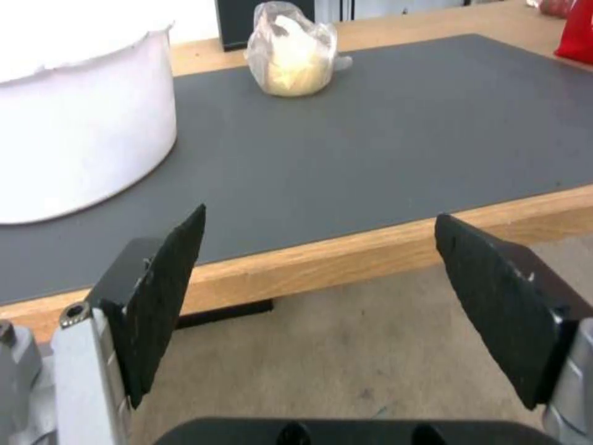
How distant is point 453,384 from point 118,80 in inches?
40.46

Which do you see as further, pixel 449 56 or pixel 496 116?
pixel 449 56

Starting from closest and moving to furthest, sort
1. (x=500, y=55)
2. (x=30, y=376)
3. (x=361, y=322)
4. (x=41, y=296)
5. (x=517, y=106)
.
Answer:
(x=30, y=376)
(x=41, y=296)
(x=517, y=106)
(x=500, y=55)
(x=361, y=322)

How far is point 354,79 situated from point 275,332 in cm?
83.2

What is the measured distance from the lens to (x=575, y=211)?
9.25 inches

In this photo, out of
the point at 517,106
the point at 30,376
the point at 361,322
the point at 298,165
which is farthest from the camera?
the point at 361,322

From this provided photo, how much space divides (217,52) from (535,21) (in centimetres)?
66.8

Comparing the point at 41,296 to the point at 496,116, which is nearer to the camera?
the point at 41,296

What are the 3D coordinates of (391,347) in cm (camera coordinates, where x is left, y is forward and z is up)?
(-33.1, 101.2, -31.5)

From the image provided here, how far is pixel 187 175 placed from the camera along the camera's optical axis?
0.954 feet

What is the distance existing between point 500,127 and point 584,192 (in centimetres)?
9.8

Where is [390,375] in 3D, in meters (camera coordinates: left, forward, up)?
(-0.308, 0.947, -0.361)

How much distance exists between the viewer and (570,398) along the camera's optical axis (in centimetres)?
7.2

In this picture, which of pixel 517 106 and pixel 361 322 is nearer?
pixel 517 106

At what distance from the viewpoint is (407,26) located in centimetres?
65.4

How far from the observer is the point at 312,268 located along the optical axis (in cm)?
22.2

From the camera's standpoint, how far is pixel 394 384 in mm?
925

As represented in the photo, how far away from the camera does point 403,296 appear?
1165 millimetres

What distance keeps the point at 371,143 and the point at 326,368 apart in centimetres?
79.8

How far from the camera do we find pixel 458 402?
2.871ft

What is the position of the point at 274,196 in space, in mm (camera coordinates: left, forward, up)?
(16, 260, 17)

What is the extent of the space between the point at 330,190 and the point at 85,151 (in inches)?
7.86

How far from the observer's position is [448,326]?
1.056m
